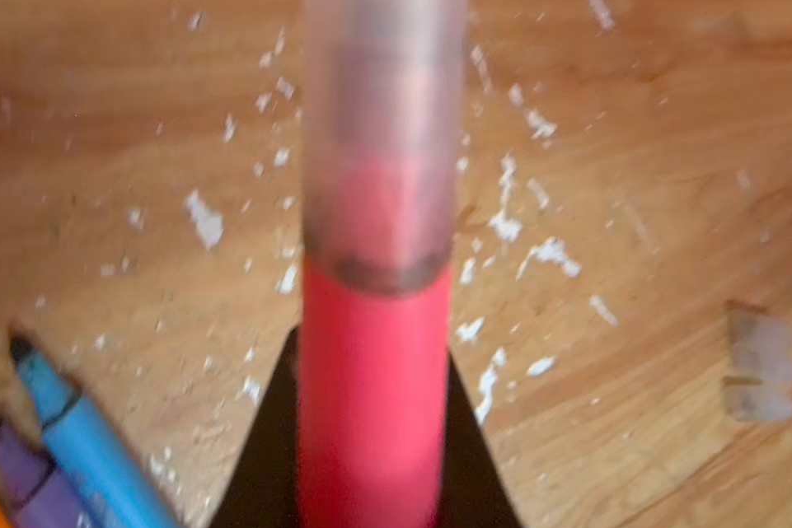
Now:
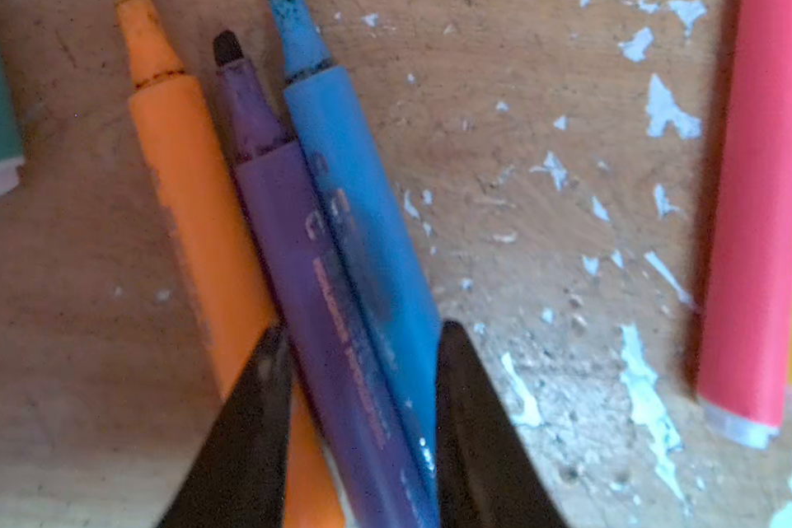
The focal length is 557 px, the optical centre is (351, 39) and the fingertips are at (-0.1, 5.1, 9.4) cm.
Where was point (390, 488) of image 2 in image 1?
out of view
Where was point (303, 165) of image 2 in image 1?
[67, 484]
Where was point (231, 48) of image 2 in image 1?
out of view
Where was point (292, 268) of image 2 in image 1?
out of view
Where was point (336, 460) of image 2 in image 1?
out of view
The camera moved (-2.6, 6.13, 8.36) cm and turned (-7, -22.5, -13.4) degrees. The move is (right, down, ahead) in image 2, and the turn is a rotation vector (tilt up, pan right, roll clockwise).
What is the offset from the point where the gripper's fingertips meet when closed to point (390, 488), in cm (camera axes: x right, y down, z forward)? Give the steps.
Match in image 1: out of view, so can't triangulate
Depth ≈ 11.0 cm
Right of the camera ≈ 0.8 cm
Down from the camera ≈ 8.3 cm
From the fingertips = (right, down, depth) - fingertips = (0.8, 8.3, 11.0) - (-0.1, 5.1, 9.4) = (0.9, 3.2, 1.6) cm
Is that point where the fingertips would close? no
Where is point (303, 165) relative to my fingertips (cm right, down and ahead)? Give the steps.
Match in image 1: (67, 484)
Lens distortion: small, but non-square pixels can throw off triangulation
Depth ≈ 11.8 cm
Right of the camera ≈ -1.0 cm
Down from the camera ≈ 2.5 cm
From the fingertips = (right, down, depth) - fingertips = (-1.0, 2.5, 11.8) - (-0.1, 5.1, 9.4) = (-0.9, -2.6, 2.4) cm
Is that point where the fingertips would close? no
